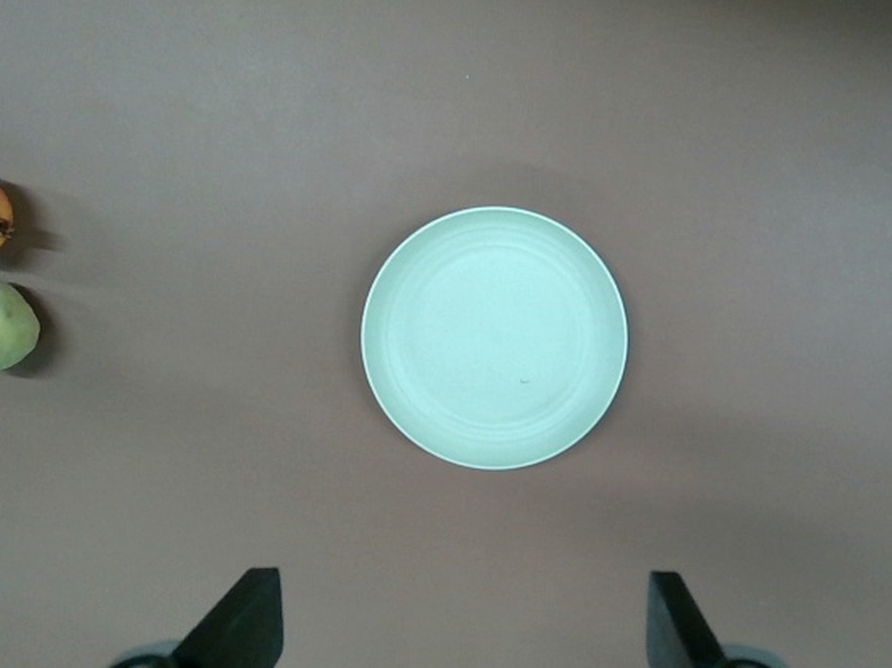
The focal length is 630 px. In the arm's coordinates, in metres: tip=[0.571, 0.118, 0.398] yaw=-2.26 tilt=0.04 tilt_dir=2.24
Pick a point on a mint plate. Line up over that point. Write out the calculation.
Mint plate: pixel (495, 337)
Spot straight below the gripper: (498, 357)
Offset right in the image ≈ -0.003 m
Offset up in the image ≈ 0.017 m
Image right, in the arm's axes = (cos(yaw), sin(yaw)) = (cos(-2.26), sin(-2.26)) = (-0.636, -0.772)
Image up, in the arm's axes = (-sin(yaw), cos(yaw)) = (0.772, -0.636)
Move = offset right × image right + offset up × image up = -0.003 × (-0.636, -0.772) + 0.017 × (0.772, -0.636) = (0.015, -0.008) m
Goal = tip + move = (0.571, 0.118) + (0.015, -0.008) = (0.586, 0.110) m
Distance to move = √(0.015² + (-0.008)²) = 0.017 m
Lined up already (within 0.02 m)? 0.017 < 0.02, so yes
